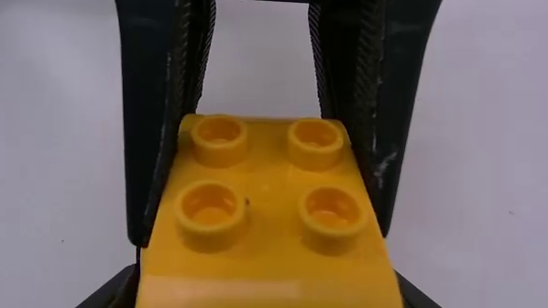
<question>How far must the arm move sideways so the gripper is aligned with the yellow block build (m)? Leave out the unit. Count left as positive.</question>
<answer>-0.001</answer>
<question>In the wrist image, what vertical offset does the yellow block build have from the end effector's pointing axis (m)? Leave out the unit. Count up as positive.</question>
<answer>0.038</answer>
